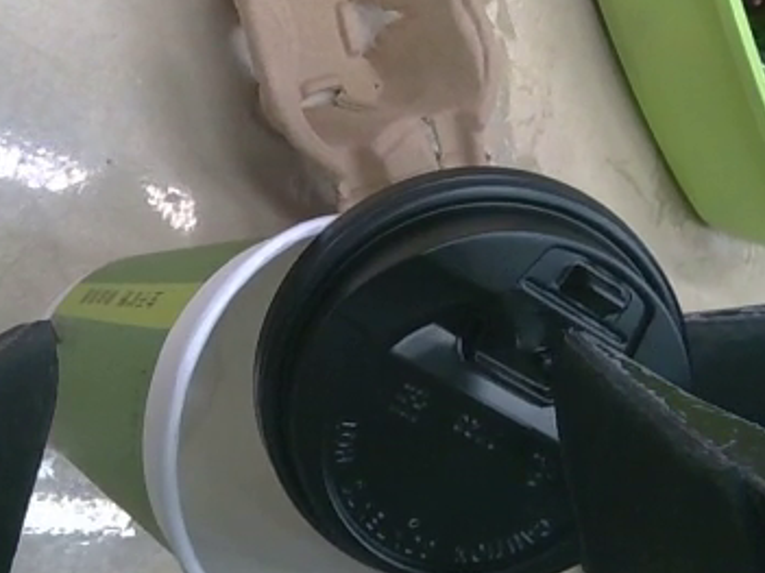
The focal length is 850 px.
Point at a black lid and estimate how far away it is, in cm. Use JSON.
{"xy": [404, 401], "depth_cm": 15.5}
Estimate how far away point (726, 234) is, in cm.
46.9
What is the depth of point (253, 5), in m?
0.24
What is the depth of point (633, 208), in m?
0.44
